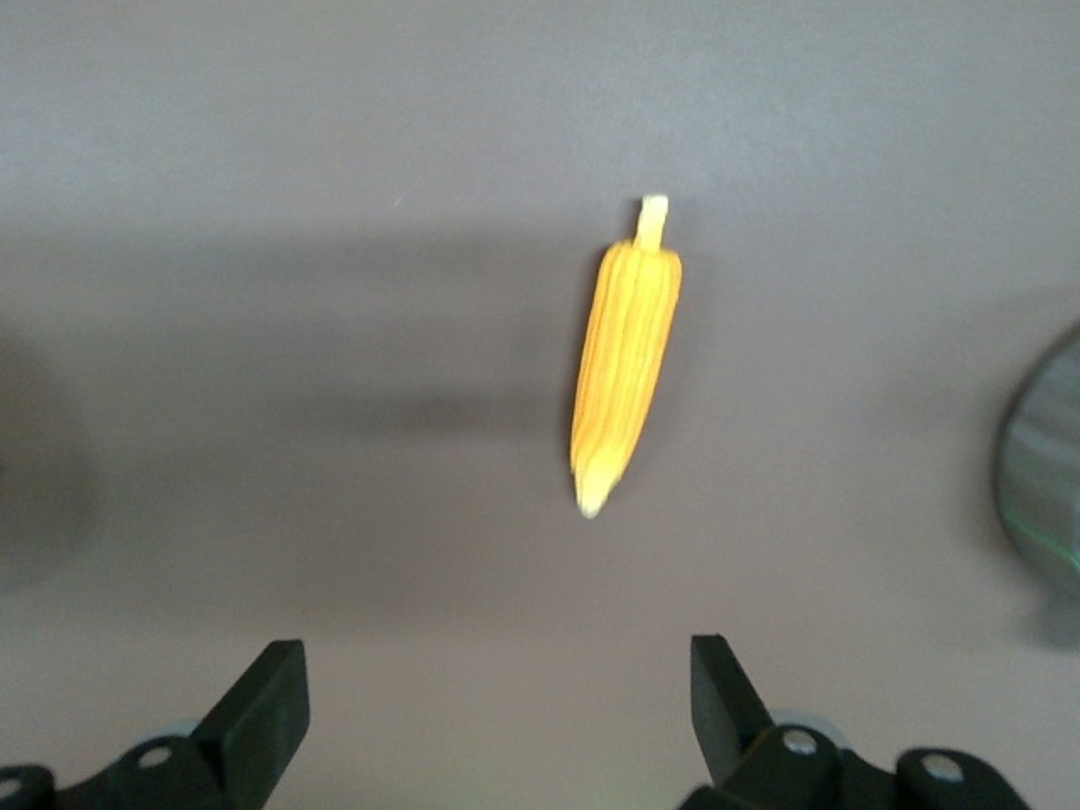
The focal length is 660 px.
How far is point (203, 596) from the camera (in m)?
0.51
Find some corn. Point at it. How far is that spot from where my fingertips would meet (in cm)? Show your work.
Where the fingertips would meet: pixel (501, 645), depth ~ 16.4 cm
Corn: pixel (626, 372), depth ~ 39.1 cm
Ahead = object depth - fingertip depth = 39.1 - 16.4 = 22.7 cm
Right of the fingertips ~ 6.0 cm
Down from the fingertips ~ -8.1 cm
Distance = sqrt(ahead**2 + right**2 + down**2) = sqrt(22.7**2 + 6.0**2 + (-8.1)**2) = 24.8 cm
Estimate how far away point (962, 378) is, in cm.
42.3
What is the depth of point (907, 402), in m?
0.43
